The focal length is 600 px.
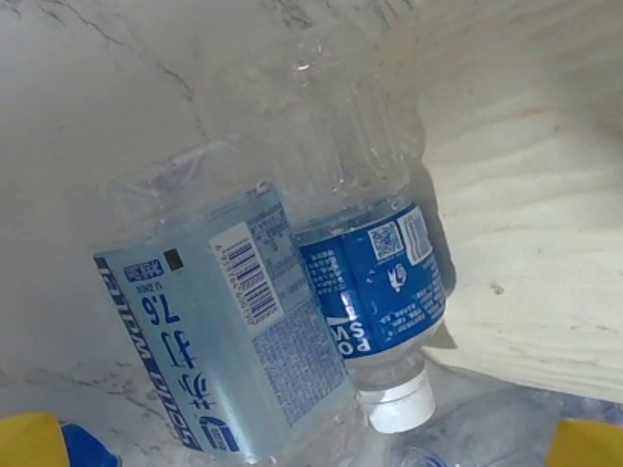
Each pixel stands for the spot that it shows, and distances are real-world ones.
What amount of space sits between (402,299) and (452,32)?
11.7 cm

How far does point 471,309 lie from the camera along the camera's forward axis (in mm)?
255

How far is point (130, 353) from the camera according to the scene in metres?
0.216

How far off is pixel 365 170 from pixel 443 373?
13.3 cm

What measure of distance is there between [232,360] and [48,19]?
0.135 meters

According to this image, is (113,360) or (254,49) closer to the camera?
(113,360)

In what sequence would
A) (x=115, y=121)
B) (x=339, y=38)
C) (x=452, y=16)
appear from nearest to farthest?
(x=115, y=121) → (x=452, y=16) → (x=339, y=38)

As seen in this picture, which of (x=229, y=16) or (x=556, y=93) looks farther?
(x=229, y=16)

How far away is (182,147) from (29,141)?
0.057 m

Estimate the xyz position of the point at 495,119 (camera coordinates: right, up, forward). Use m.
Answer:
(0.068, 0.042, 0.223)

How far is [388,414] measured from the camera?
0.242m

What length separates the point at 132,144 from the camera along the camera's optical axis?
0.733ft

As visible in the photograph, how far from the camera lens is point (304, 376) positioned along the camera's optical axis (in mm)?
194

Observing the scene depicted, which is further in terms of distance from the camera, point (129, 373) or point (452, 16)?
point (452, 16)

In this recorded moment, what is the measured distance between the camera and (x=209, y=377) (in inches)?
7.04

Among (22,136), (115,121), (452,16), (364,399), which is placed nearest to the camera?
(22,136)

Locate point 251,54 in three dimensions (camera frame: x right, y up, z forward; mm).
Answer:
(-26, 78, 264)

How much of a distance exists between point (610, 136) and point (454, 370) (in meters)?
0.166

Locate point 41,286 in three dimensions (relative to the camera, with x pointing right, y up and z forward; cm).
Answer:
(-9.0, -1.8, 19.7)

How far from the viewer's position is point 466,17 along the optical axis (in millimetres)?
252

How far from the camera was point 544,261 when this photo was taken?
217 mm

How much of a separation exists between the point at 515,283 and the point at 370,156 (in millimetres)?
78

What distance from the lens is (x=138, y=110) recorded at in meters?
0.227
